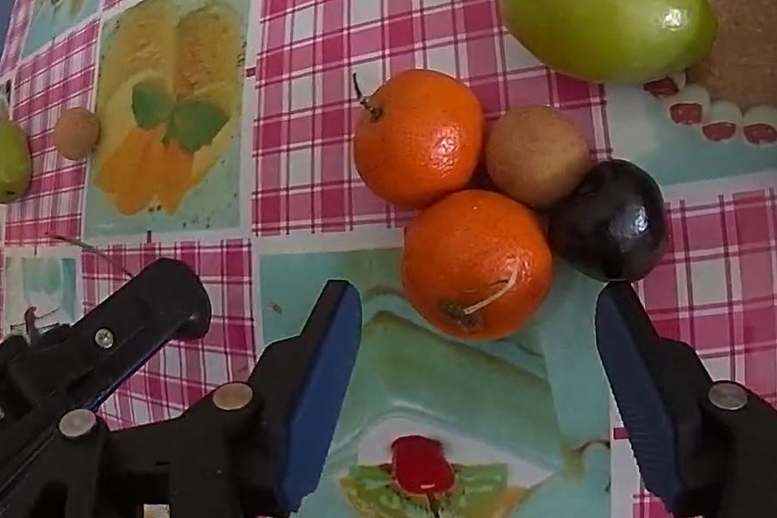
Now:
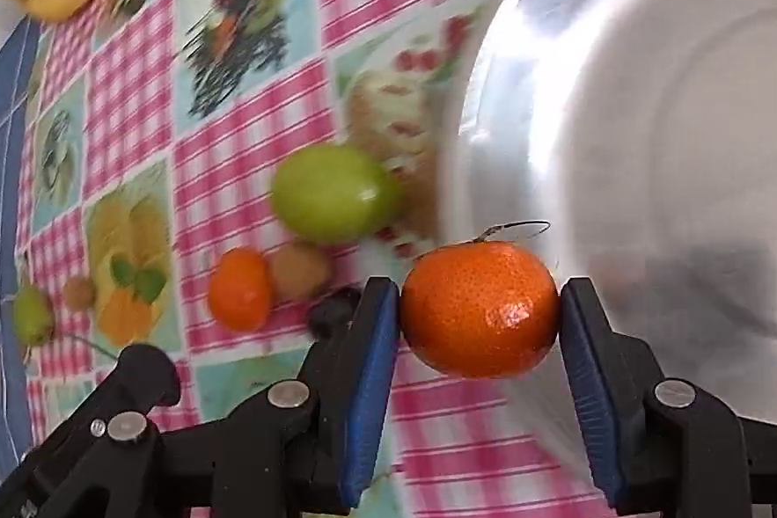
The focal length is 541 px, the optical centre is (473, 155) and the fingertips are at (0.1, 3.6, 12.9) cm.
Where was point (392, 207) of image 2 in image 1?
[705, 43]
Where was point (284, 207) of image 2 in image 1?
[536, 11]
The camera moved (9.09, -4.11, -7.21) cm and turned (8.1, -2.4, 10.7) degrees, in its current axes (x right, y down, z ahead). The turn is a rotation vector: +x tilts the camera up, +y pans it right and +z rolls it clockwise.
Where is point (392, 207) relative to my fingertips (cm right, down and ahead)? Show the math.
Same point in image 1: (705, 43)
Lens distortion: large, but it mostly cancels out here
Corrected for the turn = (705, 43) rotated by (-8.1, 2.4, -10.7) degrees = (708, 77)
Shift in x = 708 − 392 = 316 px
Pixels from centre = 708 − 473 = 235 px
Depth = (focal length × move right − pixels from centre × move ahead) ÷ shift = (541 × 9.09 − 235 × (-7.21)) ÷ 316 = (4917.69 − (-1694.35)) ÷ 316 = 6612.04 ÷ 316 = 20.9 cm
Right of the camera = (x − centre x) × depth ÷ focal length = (392 − 473) × 20.9 ÷ 541 = -3.1 cm
Down from the camera = (y − centre y) × depth ÷ focal length = (207 − 155) × 20.9 ÷ 541 = 2.0 cm
From the fingertips = (right, down, depth) − fingertips = (-3.1, 2.0, 20.9) − (0.1, 3.6, 12.9) = (-3.2, -1.6, 8.0) cm
Between the fingers? no
